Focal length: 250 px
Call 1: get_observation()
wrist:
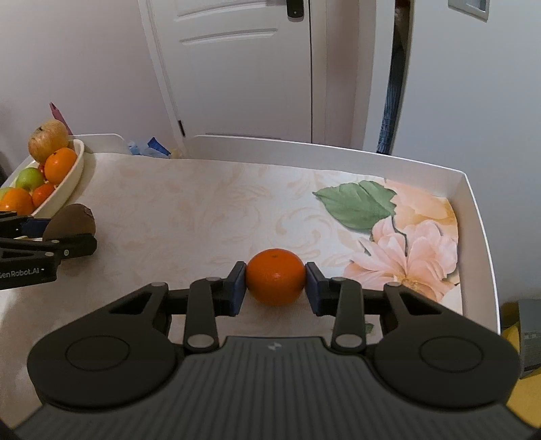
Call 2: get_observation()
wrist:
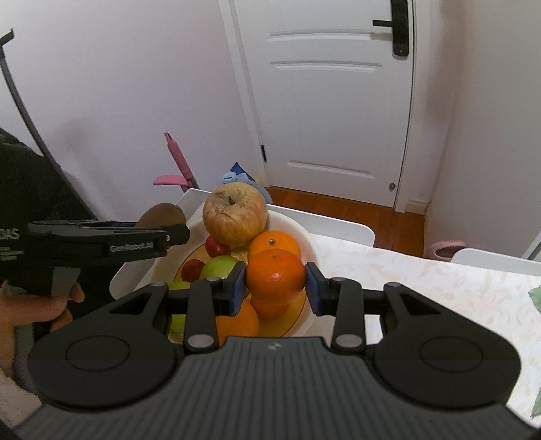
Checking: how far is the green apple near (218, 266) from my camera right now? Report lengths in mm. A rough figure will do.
238 millimeters
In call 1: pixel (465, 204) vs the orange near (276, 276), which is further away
pixel (465, 204)
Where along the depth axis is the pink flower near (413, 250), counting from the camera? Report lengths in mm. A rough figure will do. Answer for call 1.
172 millimeters
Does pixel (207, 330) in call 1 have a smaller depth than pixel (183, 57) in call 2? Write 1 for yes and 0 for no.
1
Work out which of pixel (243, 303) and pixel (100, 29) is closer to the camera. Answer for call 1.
pixel (243, 303)
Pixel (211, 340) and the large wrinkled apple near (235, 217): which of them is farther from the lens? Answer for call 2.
the large wrinkled apple near (235, 217)
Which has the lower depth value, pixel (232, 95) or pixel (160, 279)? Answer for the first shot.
pixel (160, 279)
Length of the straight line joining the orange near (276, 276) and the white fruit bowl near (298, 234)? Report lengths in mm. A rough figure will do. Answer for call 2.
166 millimeters
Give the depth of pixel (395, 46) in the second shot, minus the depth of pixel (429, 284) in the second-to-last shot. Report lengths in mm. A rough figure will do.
570 millimeters
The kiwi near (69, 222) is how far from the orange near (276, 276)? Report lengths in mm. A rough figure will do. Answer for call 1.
190 millimeters
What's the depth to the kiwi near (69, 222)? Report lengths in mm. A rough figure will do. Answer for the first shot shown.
171 millimeters
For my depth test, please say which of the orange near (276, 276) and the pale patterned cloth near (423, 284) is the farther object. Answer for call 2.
the pale patterned cloth
